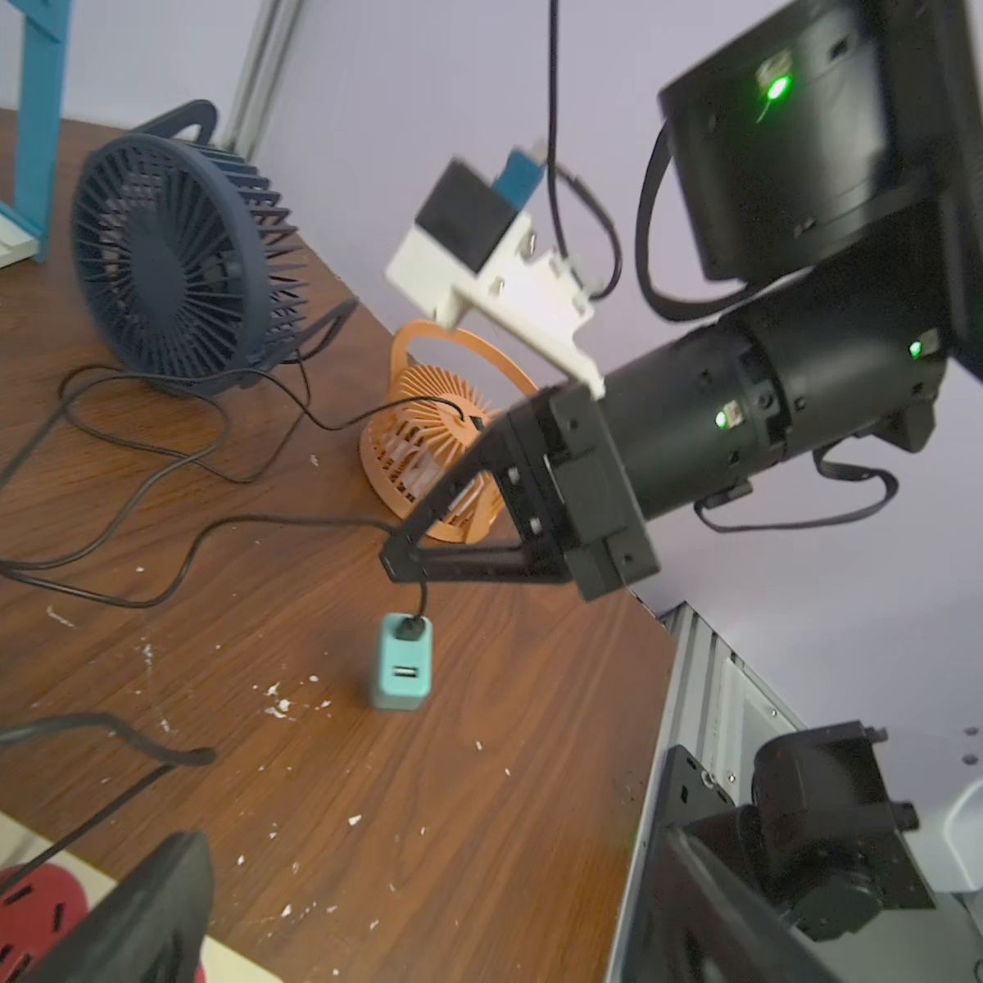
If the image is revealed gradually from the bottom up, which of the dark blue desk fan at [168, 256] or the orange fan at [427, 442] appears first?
The orange fan
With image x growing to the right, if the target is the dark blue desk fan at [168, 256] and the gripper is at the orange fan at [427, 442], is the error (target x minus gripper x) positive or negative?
Negative
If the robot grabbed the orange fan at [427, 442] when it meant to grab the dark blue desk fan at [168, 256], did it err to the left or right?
Right
